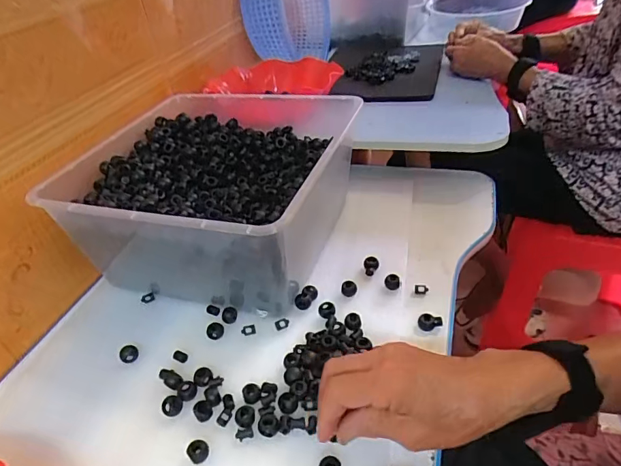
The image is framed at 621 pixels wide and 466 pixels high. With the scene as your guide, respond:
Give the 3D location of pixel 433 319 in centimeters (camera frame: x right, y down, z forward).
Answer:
(12.6, 8.8, 45.2)

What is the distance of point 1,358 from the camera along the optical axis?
468 mm

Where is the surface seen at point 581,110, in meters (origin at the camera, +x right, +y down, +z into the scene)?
(0.411, -0.186, 0.669)

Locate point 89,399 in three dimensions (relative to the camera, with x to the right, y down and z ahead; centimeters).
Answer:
(-21.2, 16.0, 42.3)

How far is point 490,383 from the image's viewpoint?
296mm

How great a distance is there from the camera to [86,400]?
423mm

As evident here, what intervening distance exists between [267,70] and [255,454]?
67.8cm

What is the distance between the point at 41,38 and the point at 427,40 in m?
0.882

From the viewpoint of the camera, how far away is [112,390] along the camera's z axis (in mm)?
428

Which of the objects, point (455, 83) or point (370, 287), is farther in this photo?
point (455, 83)

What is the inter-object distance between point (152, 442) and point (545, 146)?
2.522ft

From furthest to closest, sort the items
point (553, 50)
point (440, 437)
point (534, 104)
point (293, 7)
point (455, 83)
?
point (293, 7) > point (553, 50) > point (455, 83) > point (534, 104) > point (440, 437)

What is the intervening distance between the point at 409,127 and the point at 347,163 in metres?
0.126

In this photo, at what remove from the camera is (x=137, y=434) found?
38.5cm

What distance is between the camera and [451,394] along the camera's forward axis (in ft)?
0.953

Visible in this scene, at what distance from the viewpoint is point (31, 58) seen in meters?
0.472

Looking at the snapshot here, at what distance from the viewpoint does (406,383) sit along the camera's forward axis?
29.1 cm

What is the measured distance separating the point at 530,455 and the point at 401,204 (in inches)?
13.40

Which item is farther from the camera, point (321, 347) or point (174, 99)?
point (174, 99)

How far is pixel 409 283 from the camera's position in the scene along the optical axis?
507 millimetres

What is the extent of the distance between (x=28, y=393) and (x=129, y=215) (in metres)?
0.207

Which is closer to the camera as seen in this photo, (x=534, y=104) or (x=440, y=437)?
(x=440, y=437)

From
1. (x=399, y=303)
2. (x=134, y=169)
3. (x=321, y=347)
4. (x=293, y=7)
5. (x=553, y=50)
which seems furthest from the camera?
(x=293, y=7)
